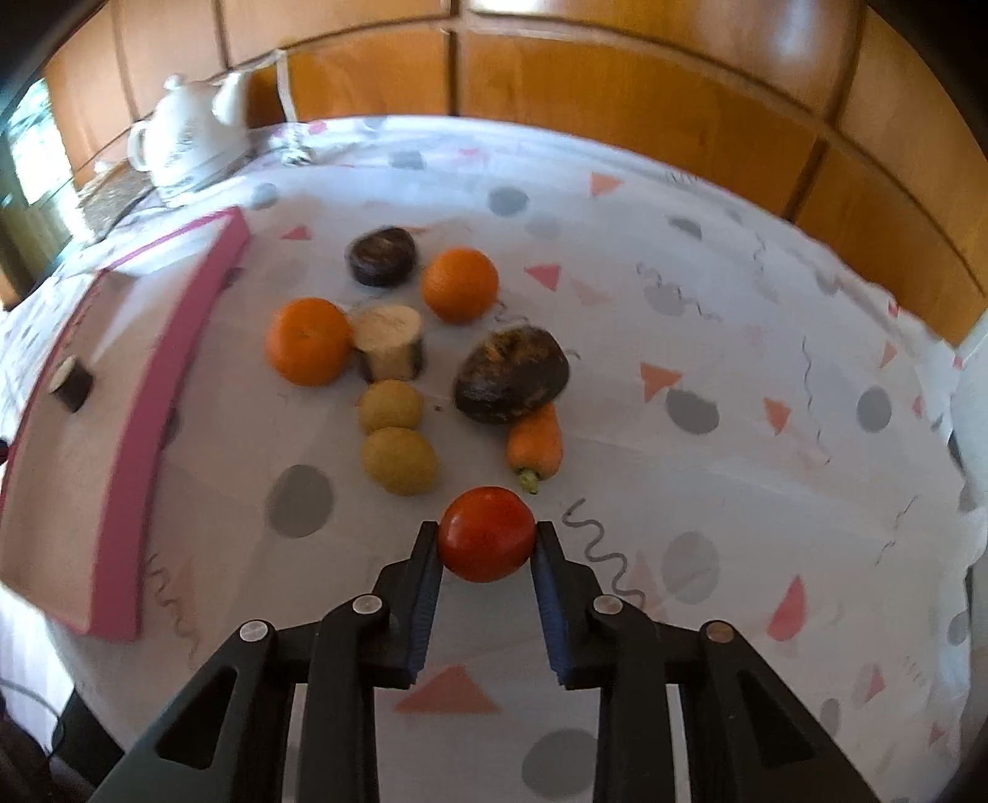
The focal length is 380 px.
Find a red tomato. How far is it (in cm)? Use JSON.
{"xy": [488, 528], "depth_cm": 10.6}
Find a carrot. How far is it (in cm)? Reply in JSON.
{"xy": [536, 436], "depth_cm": 14.3}
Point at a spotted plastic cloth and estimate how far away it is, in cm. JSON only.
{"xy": [759, 469], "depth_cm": 15.6}
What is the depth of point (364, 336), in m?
0.16
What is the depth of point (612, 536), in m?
0.14
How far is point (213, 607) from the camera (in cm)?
11.2
